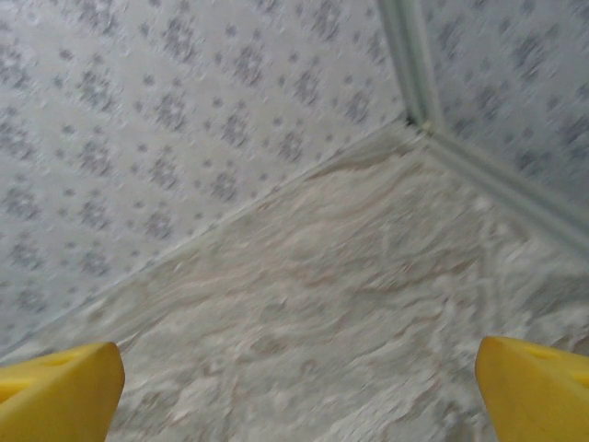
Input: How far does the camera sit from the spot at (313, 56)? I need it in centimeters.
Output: 47.9 centimeters
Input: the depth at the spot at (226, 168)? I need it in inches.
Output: 20.7 inches
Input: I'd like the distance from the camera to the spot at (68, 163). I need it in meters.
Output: 0.461 meters
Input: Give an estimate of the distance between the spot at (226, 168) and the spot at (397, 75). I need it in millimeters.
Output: 283 millimeters
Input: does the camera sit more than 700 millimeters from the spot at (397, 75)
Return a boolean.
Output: false
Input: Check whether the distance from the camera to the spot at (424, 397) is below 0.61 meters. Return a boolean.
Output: true
